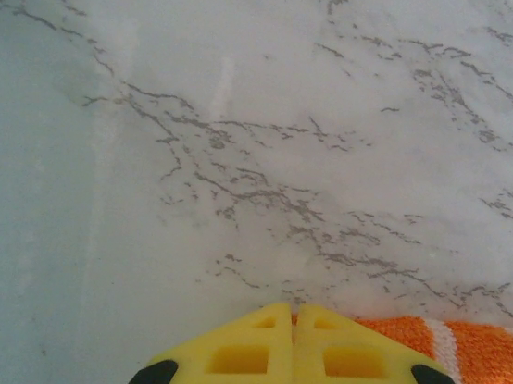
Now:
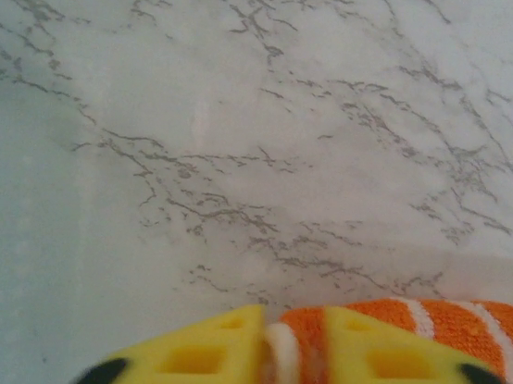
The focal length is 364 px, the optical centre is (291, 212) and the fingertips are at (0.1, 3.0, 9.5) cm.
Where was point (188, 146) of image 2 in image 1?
[223, 110]
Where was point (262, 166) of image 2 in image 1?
[311, 140]
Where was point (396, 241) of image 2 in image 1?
[461, 241]
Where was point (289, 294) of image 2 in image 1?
[330, 296]
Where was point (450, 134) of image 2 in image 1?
out of view
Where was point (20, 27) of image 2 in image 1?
out of view
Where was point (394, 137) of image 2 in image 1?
[471, 116]
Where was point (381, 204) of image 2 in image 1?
[447, 197]
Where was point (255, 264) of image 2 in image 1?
[294, 257]
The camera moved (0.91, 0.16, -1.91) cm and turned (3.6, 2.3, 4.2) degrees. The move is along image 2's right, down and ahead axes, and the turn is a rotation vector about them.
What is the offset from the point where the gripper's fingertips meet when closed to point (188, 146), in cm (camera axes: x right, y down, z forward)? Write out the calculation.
In image 1: (223, 110)
Lens distortion: small
Corrected for the turn = (223, 110) rotated by (-3.6, -2.3, -4.2) degrees = (202, 139)
Parallax in x = 202 - 188 = 14 px
Pixels from centre = 202 - 291 = -89 px
Depth = (focal length * move right - pixels from centre * move ahead) / parallax = (364 * 0.91 - (-89) * (-1.91)) / 14 = (331.24 - 169.99) / 14 = 161.25 / 14 = 11.5 cm
Right of the camera = (x - centre x) * depth / focal length = (188 - 291) * 11.5 / 364 = -3.3 cm
Down from the camera = (y - centre y) * depth / focal length = (146 - 212) * 11.5 / 364 = -2.1 cm
Offset = (right, down, depth) - fingertips = (-3.3, -2.1, 11.5) - (0.1, 3.0, 9.5) = (-3.4, -5.1, 2.0) cm
Would closing now pinch that exact spot? no
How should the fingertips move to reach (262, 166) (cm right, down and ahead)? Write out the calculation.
In image 1: (311, 140)
Lens distortion: small
Corrected for the turn = (311, 140) rotated by (-3.6, -2.3, -4.2) degrees = (292, 163)
Parallax in x = 292 - 262 = 30 px
Pixels from centre = 292 - 291 = 1 px
Depth = (focal length * move right - pixels from centre * move ahead) / parallax = (364 * 0.91 - 1 * (-1.91)) / 30 = (331.24 - (-1.91)) / 30 = 333.15 / 30 = 11.1 cm
Right of the camera = (x - centre x) * depth / focal length = (262 - 291) * 11.1 / 364 = -0.9 cm
Down from the camera = (y - centre y) * depth / focal length = (166 - 212) * 11.1 / 364 = -1.4 cm
Offset = (right, down, depth) - fingertips = (-0.9, -1.4, 11.1) - (0.1, 3.0, 9.5) = (-1.0, -4.4, 1.6) cm
Would closing now pinch that exact spot? no
